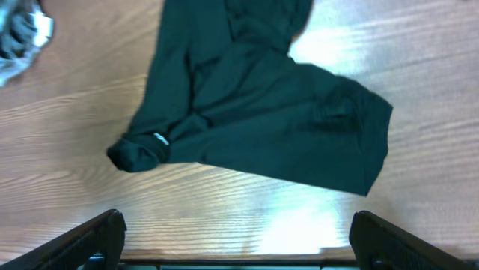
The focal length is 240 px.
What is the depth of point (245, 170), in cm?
41.5
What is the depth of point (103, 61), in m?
0.479
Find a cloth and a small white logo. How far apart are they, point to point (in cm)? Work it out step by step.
Cloth: at (251, 112), depth ≈ 39.7 cm
Small white logo: at (159, 136), depth ≈ 42.2 cm
Difference across the image ≈ 16.4 cm
Depth difference = 42.2 - 39.7 = 2.5 cm
Total distance = sqrt(difference across the image^2 + depth difference^2) = sqrt(16.4^2 + 2.5^2) = 16.6 cm
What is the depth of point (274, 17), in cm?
35.5
